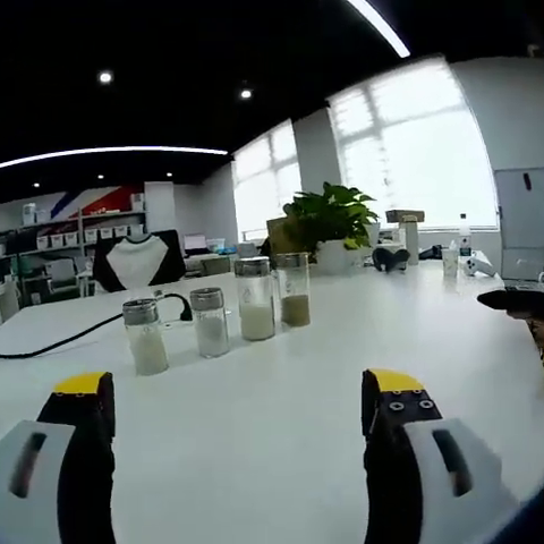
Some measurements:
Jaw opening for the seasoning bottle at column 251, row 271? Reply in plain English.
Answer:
Edge to edge, the seasoning bottle at column 251, row 271 spans 5.0 centimeters.
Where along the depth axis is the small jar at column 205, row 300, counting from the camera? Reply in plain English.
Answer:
The distance between the camera and the small jar at column 205, row 300 comes out to 29.8 centimeters.
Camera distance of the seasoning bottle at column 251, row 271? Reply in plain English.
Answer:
Along the camera's viewing axis, the seasoning bottle at column 251, row 271 is 33.5 centimeters out.
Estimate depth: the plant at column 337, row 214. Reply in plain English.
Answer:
Relative to the camera, the plant at column 337, row 214 sits at a depth of 81.0 centimeters.
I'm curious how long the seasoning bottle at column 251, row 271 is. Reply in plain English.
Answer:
Taking its longest dimension, the seasoning bottle at column 251, row 271 measures about 12.1 centimeters.
